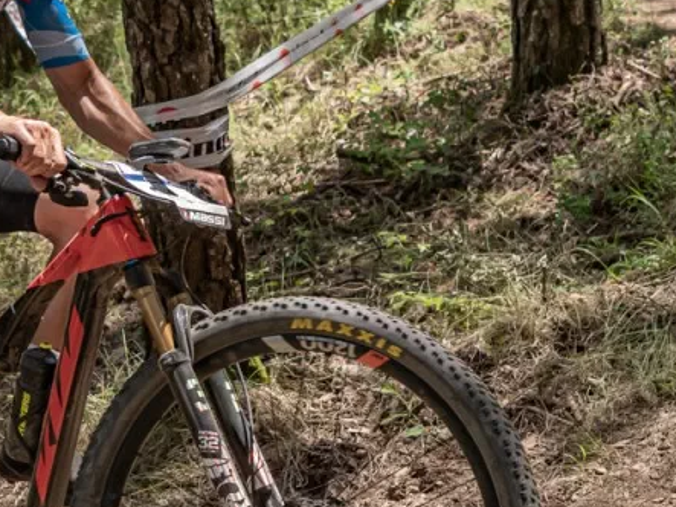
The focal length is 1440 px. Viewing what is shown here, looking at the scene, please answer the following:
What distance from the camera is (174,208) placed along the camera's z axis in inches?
138

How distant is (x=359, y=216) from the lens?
7.19 metres

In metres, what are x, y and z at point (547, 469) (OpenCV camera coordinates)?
(0.72, 0.75, 5.04)

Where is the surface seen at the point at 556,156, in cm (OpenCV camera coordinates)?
(105, -47, 711)

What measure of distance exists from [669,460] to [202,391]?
1998 mm

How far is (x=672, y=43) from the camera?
8.45 m

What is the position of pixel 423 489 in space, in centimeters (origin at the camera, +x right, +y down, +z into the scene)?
(26, 73, 449)

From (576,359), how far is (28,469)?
2.29m

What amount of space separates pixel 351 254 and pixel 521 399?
5.18ft

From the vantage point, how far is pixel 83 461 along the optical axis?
12.0ft

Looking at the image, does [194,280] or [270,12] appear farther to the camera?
[270,12]

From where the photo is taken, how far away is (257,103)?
9227 mm

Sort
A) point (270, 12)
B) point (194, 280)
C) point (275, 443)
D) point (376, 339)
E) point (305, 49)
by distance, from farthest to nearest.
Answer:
point (270, 12)
point (305, 49)
point (194, 280)
point (275, 443)
point (376, 339)

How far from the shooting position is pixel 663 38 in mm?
8221

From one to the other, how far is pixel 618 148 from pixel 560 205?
0.48 metres

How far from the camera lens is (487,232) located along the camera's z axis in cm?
662

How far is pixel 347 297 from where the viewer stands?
6263 mm

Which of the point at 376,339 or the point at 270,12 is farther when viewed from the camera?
the point at 270,12

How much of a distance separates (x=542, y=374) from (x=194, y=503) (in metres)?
1.41

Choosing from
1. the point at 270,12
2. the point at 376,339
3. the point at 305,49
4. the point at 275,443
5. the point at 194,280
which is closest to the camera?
the point at 376,339

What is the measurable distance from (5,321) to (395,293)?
235 cm

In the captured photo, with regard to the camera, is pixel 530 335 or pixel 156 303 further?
pixel 530 335

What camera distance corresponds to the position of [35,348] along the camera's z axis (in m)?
3.89
